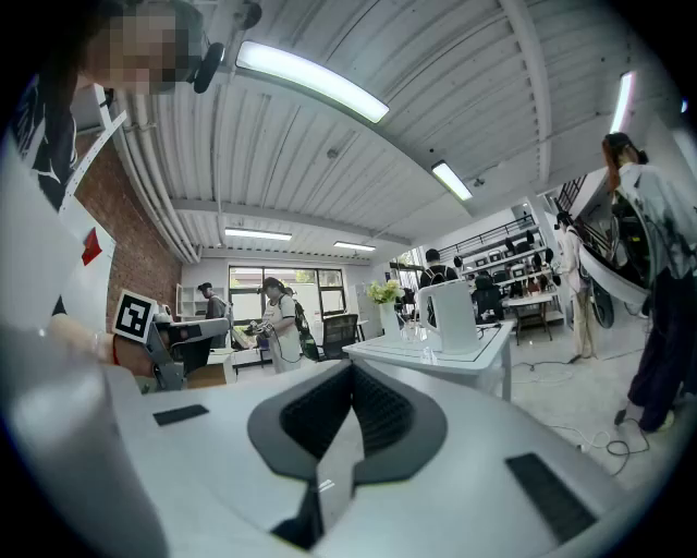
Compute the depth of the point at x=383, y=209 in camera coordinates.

Approx. 10.2 ft

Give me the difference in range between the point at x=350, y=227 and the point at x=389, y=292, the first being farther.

Approx. 8.5 ft

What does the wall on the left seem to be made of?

Reddish-brown brick

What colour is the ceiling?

The ceiling is white.

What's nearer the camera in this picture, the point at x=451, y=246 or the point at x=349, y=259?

The point at x=349, y=259

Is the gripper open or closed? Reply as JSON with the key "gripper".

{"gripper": "open"}

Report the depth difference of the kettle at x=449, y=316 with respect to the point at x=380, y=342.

Approx. -1.3 ft

